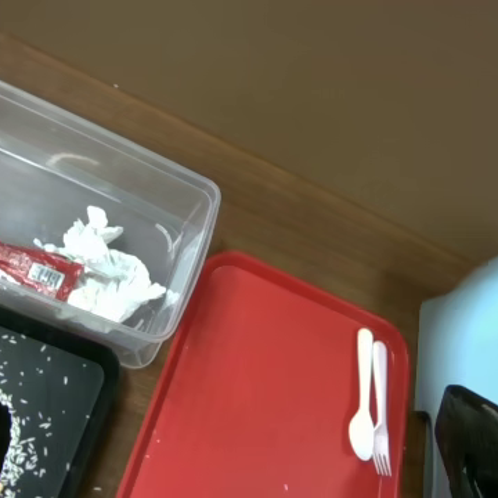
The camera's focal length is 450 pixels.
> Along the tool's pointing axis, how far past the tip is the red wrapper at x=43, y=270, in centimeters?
32 cm
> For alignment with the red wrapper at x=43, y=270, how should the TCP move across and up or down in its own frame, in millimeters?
left: 178 mm / down: 142 mm
